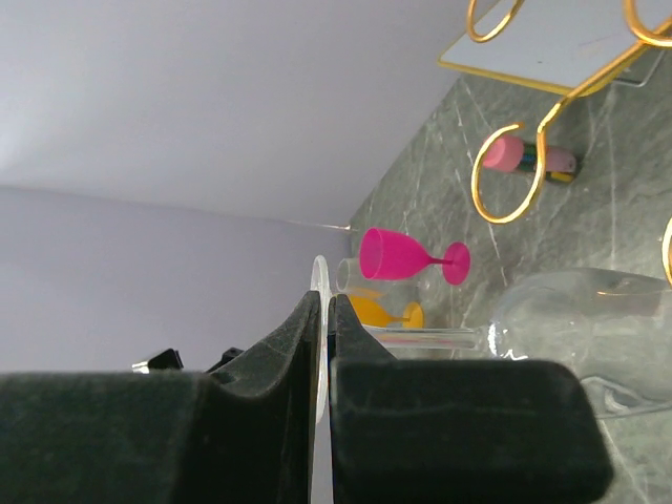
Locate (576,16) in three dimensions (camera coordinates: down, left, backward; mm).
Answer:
(-245, -246, -430)

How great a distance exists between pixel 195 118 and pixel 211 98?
64mm

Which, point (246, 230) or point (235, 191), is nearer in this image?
point (235, 191)

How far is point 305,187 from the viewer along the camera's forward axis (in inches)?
40.80

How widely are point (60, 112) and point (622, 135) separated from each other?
2.950 ft

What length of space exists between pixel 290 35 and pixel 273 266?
1.884 feet

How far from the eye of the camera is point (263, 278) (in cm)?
104.8

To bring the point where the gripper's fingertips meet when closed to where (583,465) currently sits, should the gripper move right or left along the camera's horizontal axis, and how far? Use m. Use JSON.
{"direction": "right", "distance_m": 0.020}

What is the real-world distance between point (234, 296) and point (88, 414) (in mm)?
1001

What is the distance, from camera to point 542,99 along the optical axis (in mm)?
575

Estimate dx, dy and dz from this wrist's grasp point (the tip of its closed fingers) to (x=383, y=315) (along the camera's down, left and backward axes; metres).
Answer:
(0.107, -0.077, -0.621)

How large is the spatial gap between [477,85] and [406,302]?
0.428 metres

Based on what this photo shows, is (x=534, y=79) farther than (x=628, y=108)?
No

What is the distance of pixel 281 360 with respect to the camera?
8.4 centimetres

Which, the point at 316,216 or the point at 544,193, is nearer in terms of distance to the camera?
the point at 544,193

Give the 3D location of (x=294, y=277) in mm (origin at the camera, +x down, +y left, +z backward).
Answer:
(75, 129, -1084)

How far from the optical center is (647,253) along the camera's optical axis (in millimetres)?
421

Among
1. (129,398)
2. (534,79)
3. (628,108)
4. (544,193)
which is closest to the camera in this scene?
(129,398)

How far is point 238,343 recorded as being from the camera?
94.7 cm

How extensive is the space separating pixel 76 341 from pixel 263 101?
2.003 ft

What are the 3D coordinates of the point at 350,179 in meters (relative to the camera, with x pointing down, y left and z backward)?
(-0.173, -0.016, -1.022)

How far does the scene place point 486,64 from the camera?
49.0cm

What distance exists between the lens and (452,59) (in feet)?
1.833

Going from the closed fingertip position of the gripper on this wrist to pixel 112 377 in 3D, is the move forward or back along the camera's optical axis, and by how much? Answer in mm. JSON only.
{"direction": "back", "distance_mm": 116}

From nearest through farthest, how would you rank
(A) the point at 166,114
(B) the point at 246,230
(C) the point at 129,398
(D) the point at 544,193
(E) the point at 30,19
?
(C) the point at 129,398
(D) the point at 544,193
(E) the point at 30,19
(A) the point at 166,114
(B) the point at 246,230

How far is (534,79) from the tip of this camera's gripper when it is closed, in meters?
0.375

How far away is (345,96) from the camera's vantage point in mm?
793
